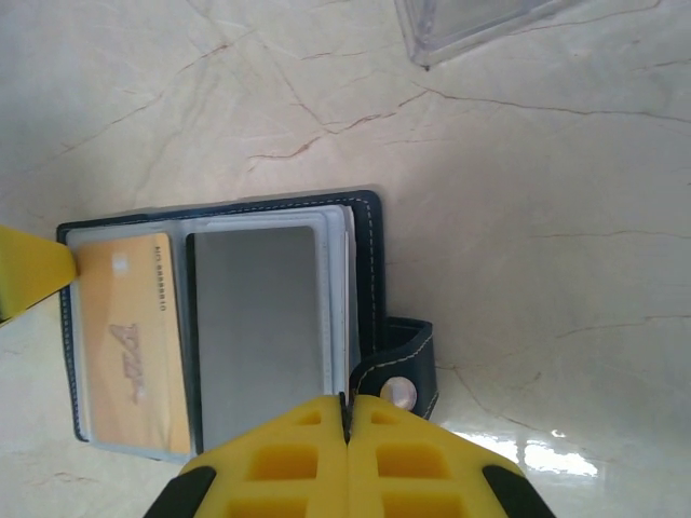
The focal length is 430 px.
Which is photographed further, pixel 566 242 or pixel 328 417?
pixel 566 242

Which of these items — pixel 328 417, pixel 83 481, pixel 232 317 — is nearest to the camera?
pixel 328 417

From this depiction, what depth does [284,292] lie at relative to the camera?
13.8cm

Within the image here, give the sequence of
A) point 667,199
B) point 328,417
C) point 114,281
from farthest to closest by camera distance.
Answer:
point 114,281 > point 667,199 > point 328,417

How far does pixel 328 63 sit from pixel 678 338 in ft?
0.431

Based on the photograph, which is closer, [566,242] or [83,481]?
[566,242]

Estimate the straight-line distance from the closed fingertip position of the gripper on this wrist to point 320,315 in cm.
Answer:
4.5

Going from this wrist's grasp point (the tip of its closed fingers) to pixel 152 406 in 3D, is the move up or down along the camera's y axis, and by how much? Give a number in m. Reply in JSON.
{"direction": "down", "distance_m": 0.020}

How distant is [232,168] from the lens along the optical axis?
162mm

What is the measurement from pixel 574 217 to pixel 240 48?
13.0 cm

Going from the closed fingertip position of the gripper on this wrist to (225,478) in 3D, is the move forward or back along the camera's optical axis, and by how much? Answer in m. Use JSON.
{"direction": "back", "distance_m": 0.032}

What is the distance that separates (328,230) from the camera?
0.430 ft

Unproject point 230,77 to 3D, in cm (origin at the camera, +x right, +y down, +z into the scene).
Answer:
(-4.2, -7.0, 16.1)

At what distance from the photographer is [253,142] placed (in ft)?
0.519

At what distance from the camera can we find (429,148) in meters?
0.132

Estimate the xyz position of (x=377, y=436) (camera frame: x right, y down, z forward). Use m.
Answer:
(0.006, 0.030, 0.072)

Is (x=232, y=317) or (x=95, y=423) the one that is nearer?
(x=232, y=317)

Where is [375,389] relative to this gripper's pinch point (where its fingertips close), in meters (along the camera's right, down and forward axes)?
(0.007, -0.005, 0.008)

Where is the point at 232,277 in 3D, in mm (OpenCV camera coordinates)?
(-37, 6, 145)

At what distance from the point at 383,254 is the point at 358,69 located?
6.2 centimetres

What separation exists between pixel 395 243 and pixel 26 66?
0.690 ft

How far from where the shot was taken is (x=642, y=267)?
0.111 meters

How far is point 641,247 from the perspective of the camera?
0.363 ft

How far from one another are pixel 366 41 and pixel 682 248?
10.9cm

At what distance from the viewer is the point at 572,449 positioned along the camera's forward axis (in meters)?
0.120

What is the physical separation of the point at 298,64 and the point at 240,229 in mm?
62

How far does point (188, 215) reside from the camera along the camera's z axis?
0.168 m
